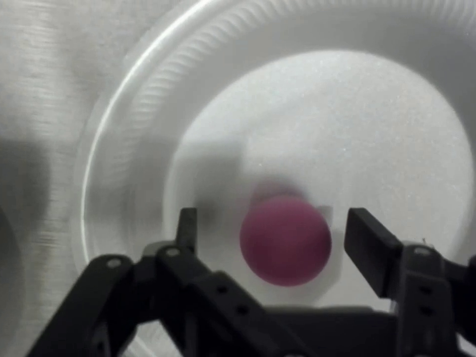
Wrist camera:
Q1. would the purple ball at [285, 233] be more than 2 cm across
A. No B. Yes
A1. B. Yes

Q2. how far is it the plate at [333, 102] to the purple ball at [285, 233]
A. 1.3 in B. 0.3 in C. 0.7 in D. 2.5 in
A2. D. 2.5 in

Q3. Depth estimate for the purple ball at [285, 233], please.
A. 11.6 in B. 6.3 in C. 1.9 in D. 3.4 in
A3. B. 6.3 in

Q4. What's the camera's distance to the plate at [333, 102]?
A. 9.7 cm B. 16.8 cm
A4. B. 16.8 cm

